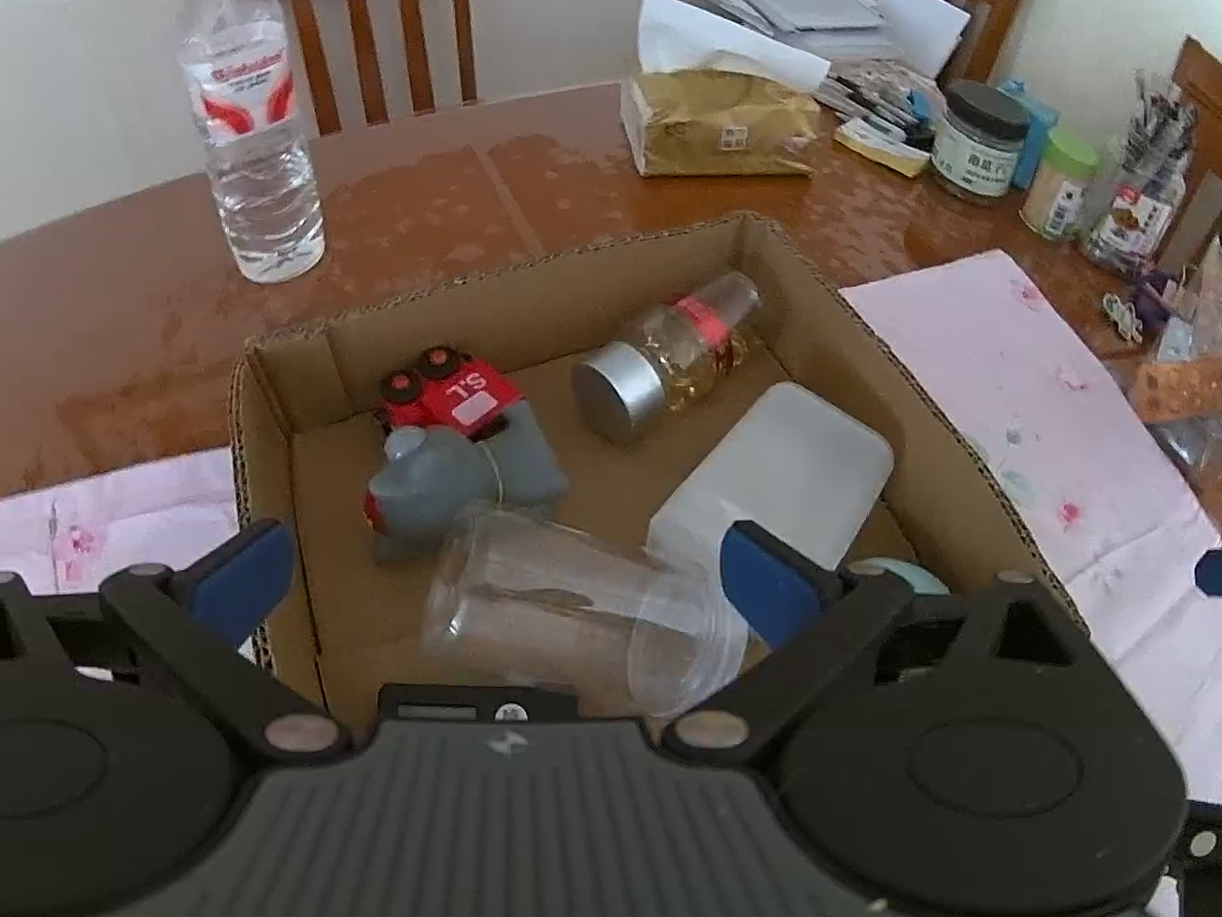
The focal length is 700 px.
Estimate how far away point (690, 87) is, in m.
0.44
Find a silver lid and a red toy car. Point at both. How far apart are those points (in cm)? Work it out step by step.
Silver lid: at (621, 389), depth ≈ 27.4 cm
Red toy car: at (455, 394), depth ≈ 28.9 cm
Offset across the image ≈ 6.7 cm
Depth offset = 28.9 - 27.4 = 1.5 cm
Straight-line distance = √(offset across the image² + depth offset²) = √(6.7² + 1.5²) = 6.9 cm
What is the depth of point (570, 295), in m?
0.31
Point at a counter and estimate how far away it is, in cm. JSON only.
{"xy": [95, 334], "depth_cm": 39.4}
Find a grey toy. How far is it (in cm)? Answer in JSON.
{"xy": [455, 488], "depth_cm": 23.8}
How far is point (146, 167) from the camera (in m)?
1.10
